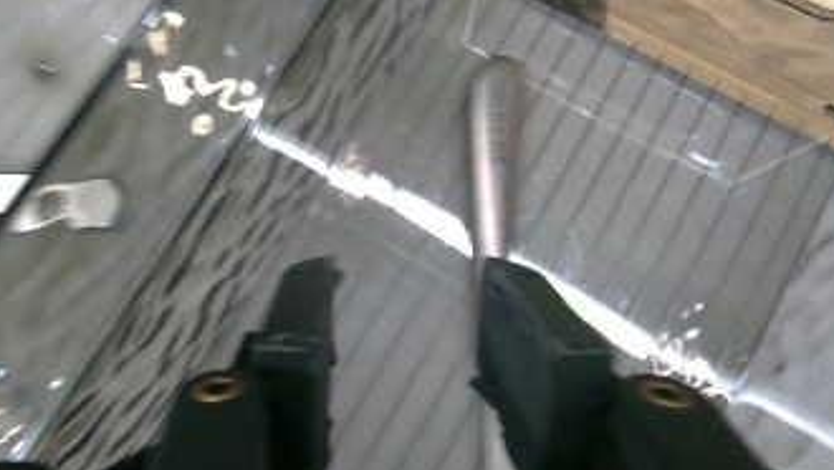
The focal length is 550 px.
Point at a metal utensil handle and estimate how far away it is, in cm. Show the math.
Position in the image: (496, 147)
Edge pixels: (471, 160), (516, 160)
Apparent size = 516 - 471 = 45 px
True size: about 1.5 cm
Distance from the camera = focal length * true size / apparent size = 550 * 1.5 / 45 = 18.3 cm
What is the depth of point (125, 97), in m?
0.125
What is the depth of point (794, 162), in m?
0.180
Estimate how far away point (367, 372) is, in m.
0.175
